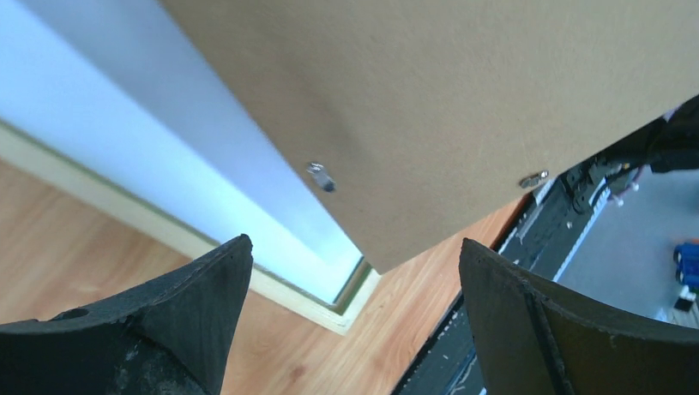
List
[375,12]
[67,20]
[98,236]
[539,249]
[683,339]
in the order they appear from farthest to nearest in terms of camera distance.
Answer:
[539,249]
[98,236]
[67,20]
[375,12]
[683,339]

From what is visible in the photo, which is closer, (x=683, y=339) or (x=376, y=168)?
(x=683, y=339)

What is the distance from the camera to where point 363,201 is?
0.238 metres

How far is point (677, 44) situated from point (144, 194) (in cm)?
34.7

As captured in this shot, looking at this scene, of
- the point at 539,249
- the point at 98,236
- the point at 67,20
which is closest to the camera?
the point at 67,20

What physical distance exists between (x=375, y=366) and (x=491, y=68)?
0.305 m

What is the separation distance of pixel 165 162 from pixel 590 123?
0.284 m

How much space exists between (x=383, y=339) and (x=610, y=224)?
0.411m

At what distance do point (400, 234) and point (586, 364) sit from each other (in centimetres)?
19.6

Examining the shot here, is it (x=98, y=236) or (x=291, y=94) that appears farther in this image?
(x=98, y=236)

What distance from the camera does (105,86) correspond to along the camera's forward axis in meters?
0.229

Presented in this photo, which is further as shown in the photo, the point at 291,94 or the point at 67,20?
the point at 67,20

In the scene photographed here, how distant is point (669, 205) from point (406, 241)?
0.640 meters

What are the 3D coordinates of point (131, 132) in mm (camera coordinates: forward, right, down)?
(239, -140, -42)

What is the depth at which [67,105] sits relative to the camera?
223 millimetres

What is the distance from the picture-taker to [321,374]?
34.7cm

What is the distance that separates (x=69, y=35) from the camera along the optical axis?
0.218 meters

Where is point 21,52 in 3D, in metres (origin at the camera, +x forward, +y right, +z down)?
(0.210, -0.183, -0.081)

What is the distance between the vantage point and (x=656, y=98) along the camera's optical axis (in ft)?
0.779

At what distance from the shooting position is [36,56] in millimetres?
213

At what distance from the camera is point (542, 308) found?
0.082 meters

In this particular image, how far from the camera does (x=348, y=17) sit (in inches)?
6.75

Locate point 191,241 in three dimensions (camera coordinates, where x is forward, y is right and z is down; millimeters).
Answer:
(259, -109, 30)
